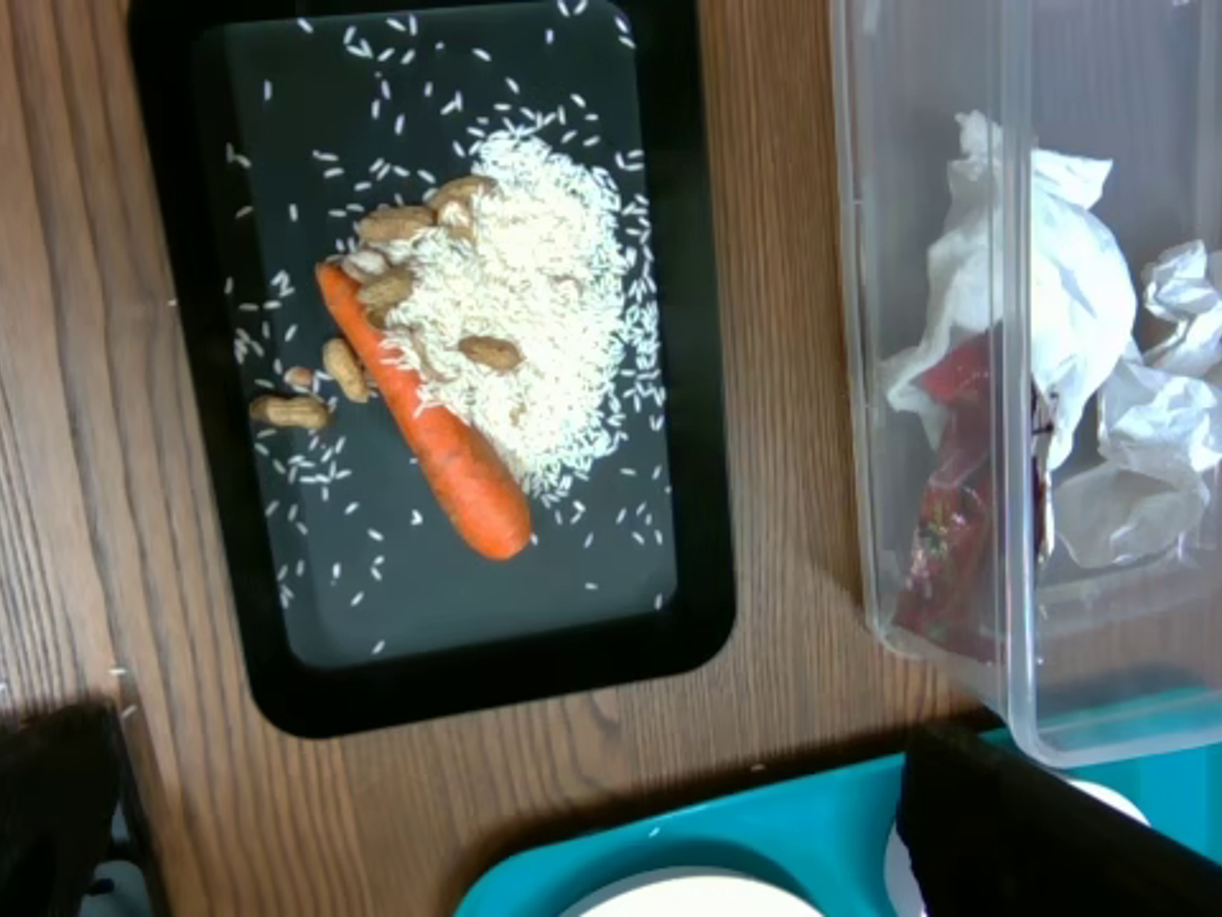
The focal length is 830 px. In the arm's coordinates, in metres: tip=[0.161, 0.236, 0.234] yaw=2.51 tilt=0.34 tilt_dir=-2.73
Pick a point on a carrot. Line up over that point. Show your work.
Carrot: pixel (472, 482)
Going straight down, the gripper lands at: (402, 450)
Gap right in the image ≈ 0.025 m
Gap up in the image ≈ -0.009 m
Image right, in the arm's axes = (cos(yaw), sin(yaw)) = (cos(2.51), sin(2.51)) = (-0.807, 0.590)
Image up, in the arm's axes = (-sin(yaw), cos(yaw)) = (-0.590, -0.807)
Move = gap right · image right + gap up · image up = 0.025 · (-0.807, 0.590) + (-0.009) · (-0.590, -0.807) = (-0.015, 0.022) m
Target = tip + move = (0.161, 0.236) + (-0.015, 0.022) = (0.146, 0.258) m
Length of the move = √((-0.015)² + 0.022²) = 0.027 m
Lined up to begin with (within 0.02 m)? 0.027 ≥ 0.02, so no
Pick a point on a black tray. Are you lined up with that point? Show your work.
Black tray: pixel (467, 632)
Going straight down, the gripper lands at: (402, 450)
Gap right in the image ≈ 0.026 m
Gap up in the image ≈ -0.078 m
Image right, in the arm's axes = (cos(yaw), sin(yaw)) = (cos(2.51), sin(2.51)) = (-0.807, 0.590)
Image up, in the arm's axes = (-sin(yaw), cos(yaw)) = (-0.590, -0.807)
Move = gap right · image right + gap up · image up = 0.026 · (-0.807, 0.590) + (-0.078) · (-0.590, -0.807) = (0.025, 0.078) m
Target = tip + move = (0.161, 0.236) + (0.025, 0.078) = (0.186, 0.314) m
Length of the move = √(0.025² + 0.078²) = 0.082 m
Lined up (within 0.02 m)? 0.082 ≥ 0.02, so no
